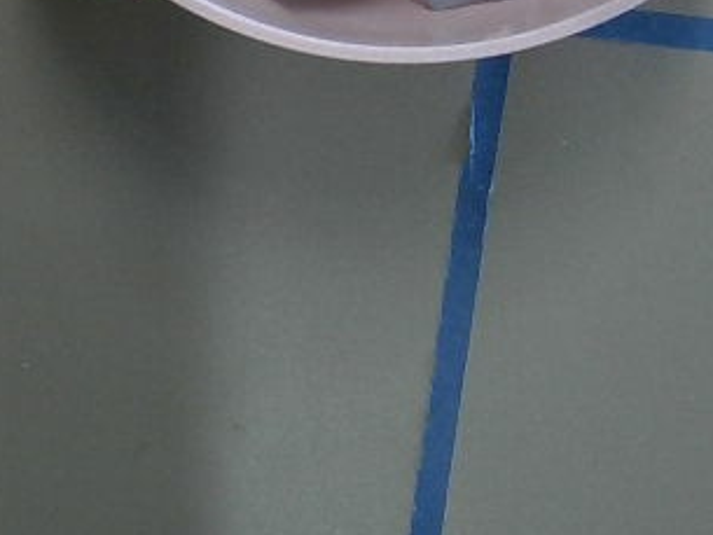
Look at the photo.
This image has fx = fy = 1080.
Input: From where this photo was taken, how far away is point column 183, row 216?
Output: 0.34 m.
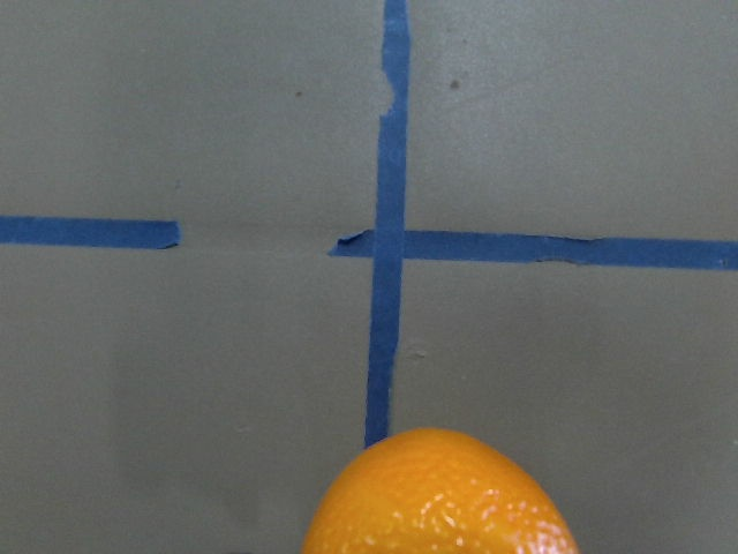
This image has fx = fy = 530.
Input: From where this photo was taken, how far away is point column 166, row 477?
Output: 0.18 m.
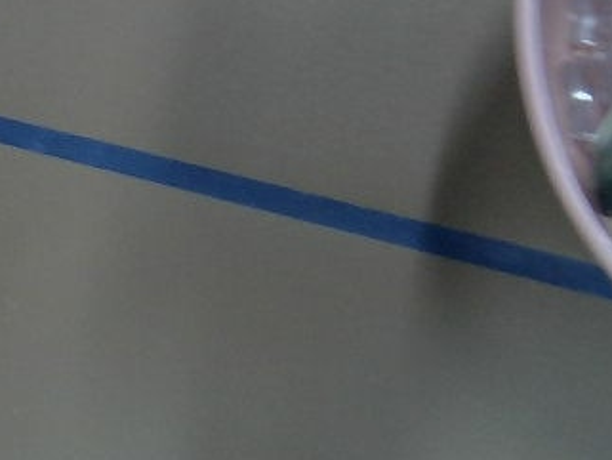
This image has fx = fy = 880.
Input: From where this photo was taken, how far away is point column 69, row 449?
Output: 0.32 m.
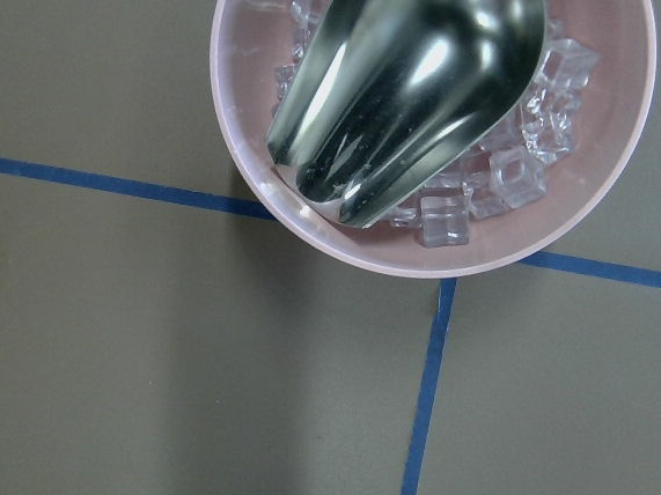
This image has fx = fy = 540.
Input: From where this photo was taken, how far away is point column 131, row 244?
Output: 0.35 m.
